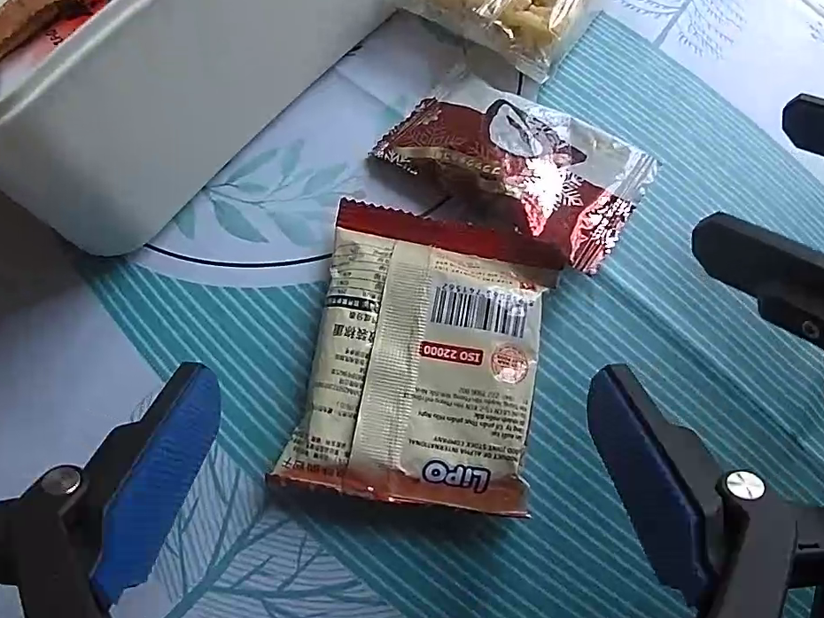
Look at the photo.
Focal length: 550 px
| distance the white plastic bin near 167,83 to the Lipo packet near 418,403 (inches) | 4.0 |
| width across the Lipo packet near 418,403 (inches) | 2.3 |
